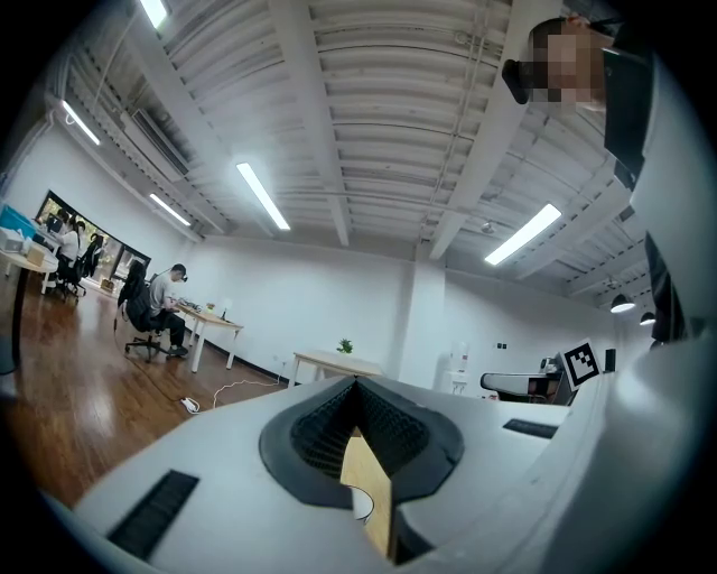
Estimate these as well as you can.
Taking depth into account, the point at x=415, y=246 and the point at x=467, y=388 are 2.70 m apart.
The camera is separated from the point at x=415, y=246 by 3.04 m.
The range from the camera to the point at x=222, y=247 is 3.47 m.
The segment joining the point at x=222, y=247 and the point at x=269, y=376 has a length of 3.23 m.
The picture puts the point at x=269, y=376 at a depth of 2.59 m.
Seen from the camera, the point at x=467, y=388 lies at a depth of 2.32 m.
